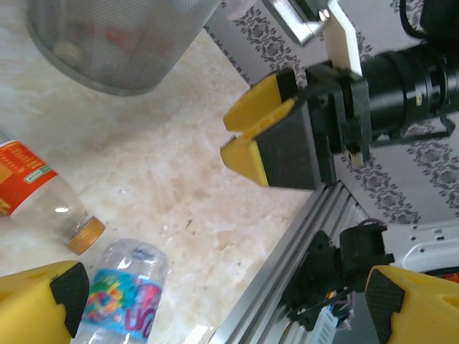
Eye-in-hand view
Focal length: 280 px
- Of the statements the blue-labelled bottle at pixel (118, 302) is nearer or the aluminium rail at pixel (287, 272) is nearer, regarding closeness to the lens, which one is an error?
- The aluminium rail is nearer.
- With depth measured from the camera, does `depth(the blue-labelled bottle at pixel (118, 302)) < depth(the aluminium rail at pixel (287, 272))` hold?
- Yes.
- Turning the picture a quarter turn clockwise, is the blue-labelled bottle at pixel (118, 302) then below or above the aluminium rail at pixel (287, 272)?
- Above.
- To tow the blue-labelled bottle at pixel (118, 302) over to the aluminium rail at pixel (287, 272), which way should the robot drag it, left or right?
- Right.
